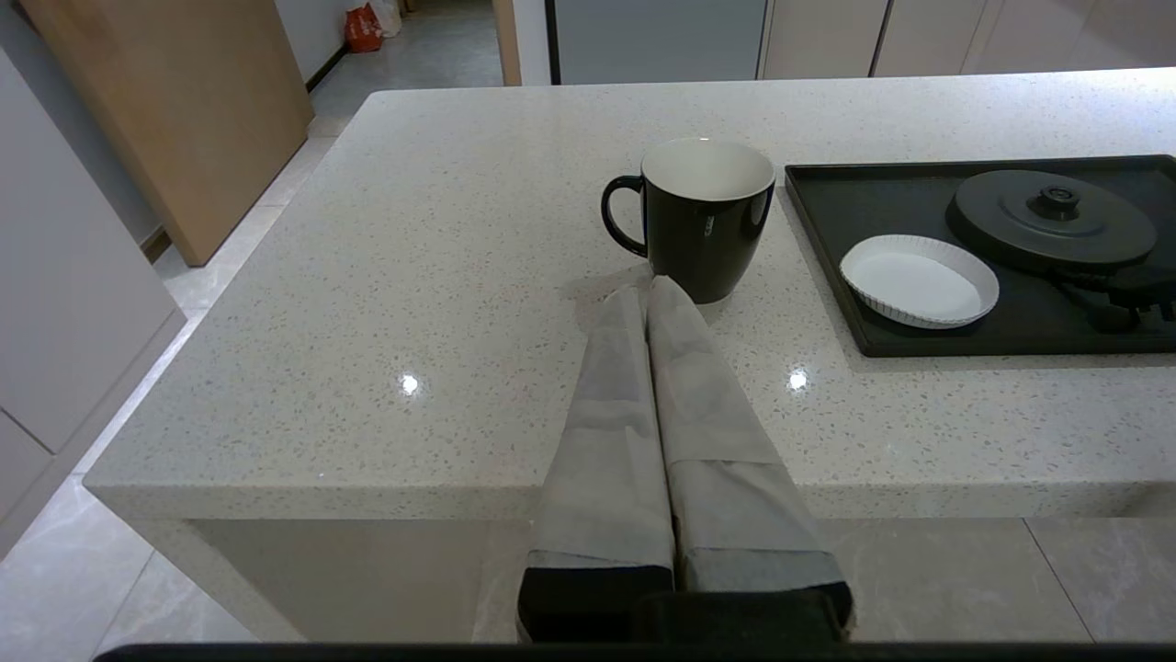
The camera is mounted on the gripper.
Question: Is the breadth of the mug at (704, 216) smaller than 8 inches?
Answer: Yes.

